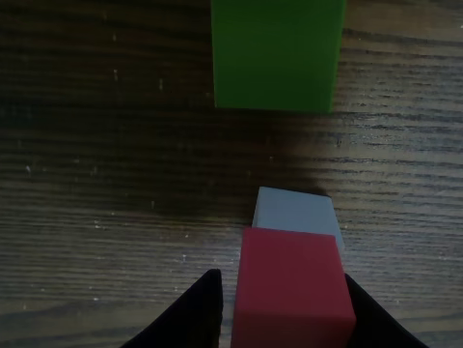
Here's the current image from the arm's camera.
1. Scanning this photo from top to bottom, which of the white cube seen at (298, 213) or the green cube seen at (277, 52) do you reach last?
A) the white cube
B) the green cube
A)
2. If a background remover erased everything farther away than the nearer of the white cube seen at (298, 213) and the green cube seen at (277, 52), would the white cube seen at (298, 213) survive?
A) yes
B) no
B)
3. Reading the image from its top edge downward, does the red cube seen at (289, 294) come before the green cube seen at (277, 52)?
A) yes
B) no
B)
